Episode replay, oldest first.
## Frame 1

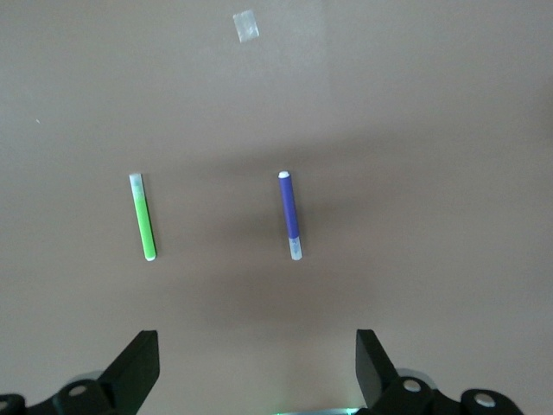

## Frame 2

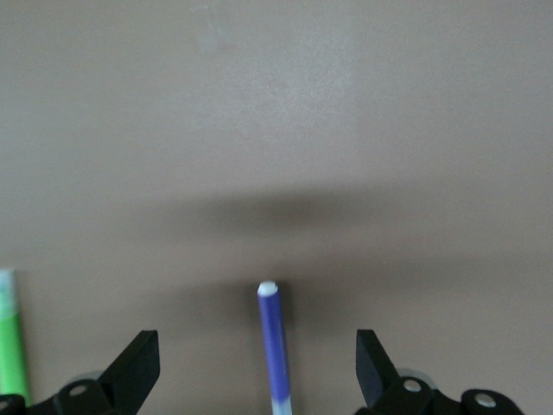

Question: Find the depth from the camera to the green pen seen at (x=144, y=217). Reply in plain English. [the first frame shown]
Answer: The camera sees the green pen seen at (x=144, y=217) at a depth of 47.6 centimetres.

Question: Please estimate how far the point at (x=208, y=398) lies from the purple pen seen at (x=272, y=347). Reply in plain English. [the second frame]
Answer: A straight line from the point at (x=208, y=398) to the purple pen seen at (x=272, y=347) would be 7.7 centimetres long.

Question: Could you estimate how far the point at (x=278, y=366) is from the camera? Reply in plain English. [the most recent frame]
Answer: The point at (x=278, y=366) appears at a camera distance of 25.4 centimetres.

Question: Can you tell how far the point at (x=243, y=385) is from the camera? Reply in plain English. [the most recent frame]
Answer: The depth of the point at (x=243, y=385) is 26.9 centimetres.

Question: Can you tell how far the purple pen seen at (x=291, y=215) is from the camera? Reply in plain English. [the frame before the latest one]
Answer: Measured from the camera, the purple pen seen at (x=291, y=215) is 46.7 centimetres away.

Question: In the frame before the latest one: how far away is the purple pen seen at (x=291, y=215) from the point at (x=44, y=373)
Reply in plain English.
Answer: Straight-line distance, the point at (x=44, y=373) to the purple pen seen at (x=291, y=215): 54.6 centimetres.

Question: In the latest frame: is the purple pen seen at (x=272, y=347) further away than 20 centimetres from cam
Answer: Yes.

